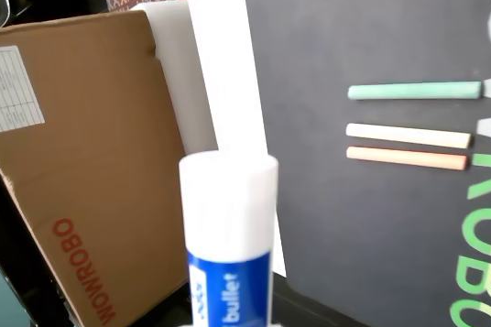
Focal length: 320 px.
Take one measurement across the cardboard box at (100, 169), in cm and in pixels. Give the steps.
Actual size ~ 21.4 cm
Edge pixels: (11, 194), (182, 148)
Apparent size = sqrt((182 - 11)**2 + (194 - 148)**2) = 177 px
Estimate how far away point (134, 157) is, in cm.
41.3
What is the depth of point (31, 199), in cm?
33.5
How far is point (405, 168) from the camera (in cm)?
24.0
